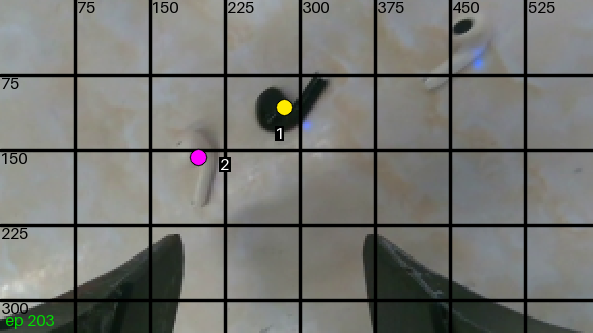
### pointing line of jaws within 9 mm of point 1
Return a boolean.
False

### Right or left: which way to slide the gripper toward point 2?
Left.

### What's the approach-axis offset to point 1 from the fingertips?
49 mm.

